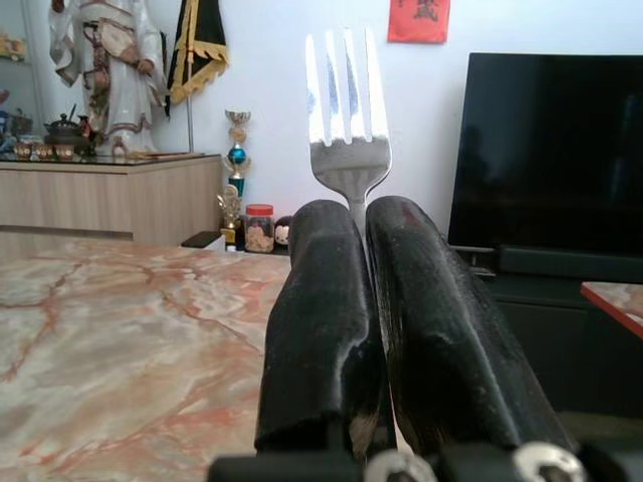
Q: Which would the camera see as farther away: the spot at pixel 44,253 or the spot at pixel 249,442?
A: The spot at pixel 44,253.
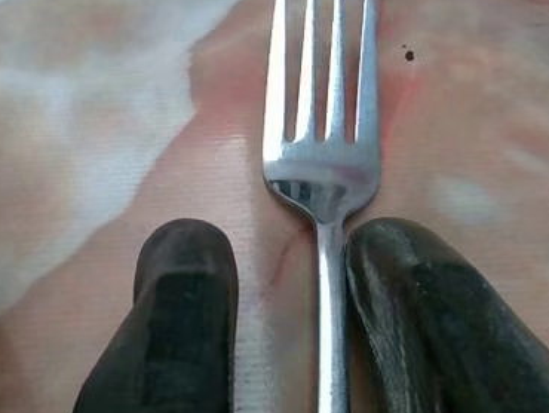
Q: Which would the camera see as farther away: the spot at pixel 526,72 or the silver four-tined fork located at 324,167?
A: The spot at pixel 526,72.
